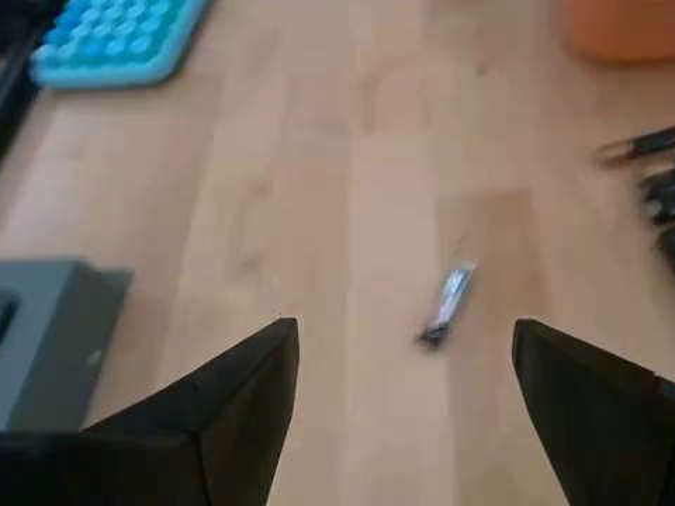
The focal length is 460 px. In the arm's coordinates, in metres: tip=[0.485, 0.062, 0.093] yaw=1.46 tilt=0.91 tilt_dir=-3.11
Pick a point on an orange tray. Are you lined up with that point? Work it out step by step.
Orange tray: at (619, 30)
Spot straight below the gripper: (441, 419)
Offset right in the image ~ 0.111 m
Offset up in the image ~ 0.188 m
Image right, in the arm's axes = (cos(yaw), sin(yaw)) = (cos(1.46), sin(1.46)) = (0.111, 0.994)
Image up, in the arm's axes = (-sin(yaw), cos(yaw)) = (-0.994, 0.111)
Move = offset right * image right + offset up * image up = 0.111 * (0.111, 0.994) + 0.188 * (-0.994, 0.111) = (-0.175, 0.131) m
Goal = tip + move = (0.485, 0.062) + (-0.175, 0.131) = (0.310, 0.193) m
Length of the move = sqrt((-0.175)**2 + 0.131**2) = 0.219 m
Lined up (within 0.02 m)? 0.219 >= 0.02, so no
